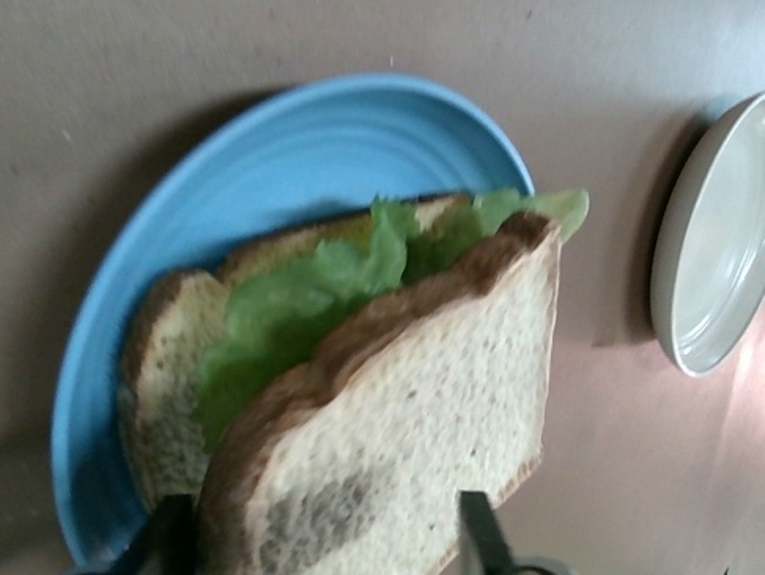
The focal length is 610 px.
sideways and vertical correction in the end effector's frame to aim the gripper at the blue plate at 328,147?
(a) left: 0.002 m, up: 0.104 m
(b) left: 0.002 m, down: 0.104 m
a
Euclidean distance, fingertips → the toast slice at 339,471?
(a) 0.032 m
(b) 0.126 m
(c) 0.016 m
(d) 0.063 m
c
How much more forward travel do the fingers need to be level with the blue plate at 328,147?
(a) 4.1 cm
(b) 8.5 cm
a
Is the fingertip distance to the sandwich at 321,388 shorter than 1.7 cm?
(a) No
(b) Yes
a
